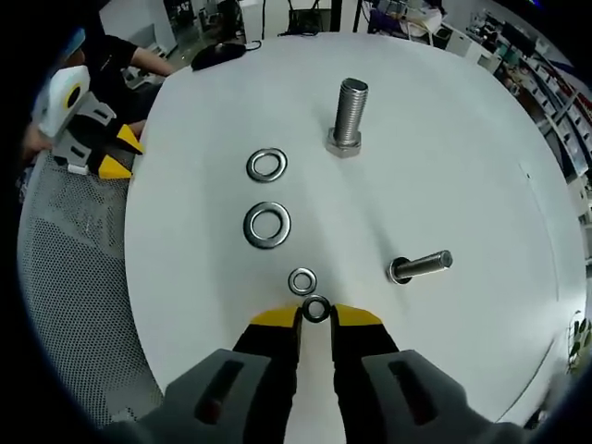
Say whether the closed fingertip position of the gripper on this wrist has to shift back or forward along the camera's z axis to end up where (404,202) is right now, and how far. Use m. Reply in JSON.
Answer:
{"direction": "forward", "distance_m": 0.020}

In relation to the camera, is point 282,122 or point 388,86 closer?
point 282,122

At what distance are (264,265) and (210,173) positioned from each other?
3.91 inches

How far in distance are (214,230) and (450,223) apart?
0.660ft

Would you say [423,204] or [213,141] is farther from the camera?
[213,141]

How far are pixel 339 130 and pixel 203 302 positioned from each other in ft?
0.557

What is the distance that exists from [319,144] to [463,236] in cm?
15.9

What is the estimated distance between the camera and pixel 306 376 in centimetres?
10.5

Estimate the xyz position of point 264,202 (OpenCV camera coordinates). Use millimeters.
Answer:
(-34, -14, 148)

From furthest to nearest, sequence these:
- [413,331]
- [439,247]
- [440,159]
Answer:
[440,159], [439,247], [413,331]

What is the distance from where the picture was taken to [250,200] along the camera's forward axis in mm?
149

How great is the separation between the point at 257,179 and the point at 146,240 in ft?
0.412

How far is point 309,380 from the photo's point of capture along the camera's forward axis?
0.339ft

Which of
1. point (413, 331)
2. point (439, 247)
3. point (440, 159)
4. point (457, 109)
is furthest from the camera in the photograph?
point (457, 109)

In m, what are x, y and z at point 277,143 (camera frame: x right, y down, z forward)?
(-0.028, -0.070, 0.168)

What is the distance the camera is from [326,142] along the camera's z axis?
16.8 centimetres

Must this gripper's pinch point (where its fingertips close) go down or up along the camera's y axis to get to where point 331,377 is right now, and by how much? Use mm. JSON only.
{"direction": "down", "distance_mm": 55}

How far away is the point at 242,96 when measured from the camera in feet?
0.655

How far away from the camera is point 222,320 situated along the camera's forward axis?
0.119 meters

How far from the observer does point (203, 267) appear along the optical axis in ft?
0.432

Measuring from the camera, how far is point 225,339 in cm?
11.4

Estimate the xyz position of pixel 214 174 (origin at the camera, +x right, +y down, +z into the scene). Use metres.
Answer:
(-0.085, -0.042, 0.159)

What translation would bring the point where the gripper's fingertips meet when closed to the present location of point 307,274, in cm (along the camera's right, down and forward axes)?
(-1.2, -1.9, 0.2)

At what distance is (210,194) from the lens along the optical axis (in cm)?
15.2

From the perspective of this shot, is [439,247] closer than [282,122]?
Yes

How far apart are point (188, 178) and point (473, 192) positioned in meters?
0.290

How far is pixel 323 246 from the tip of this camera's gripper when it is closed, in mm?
38
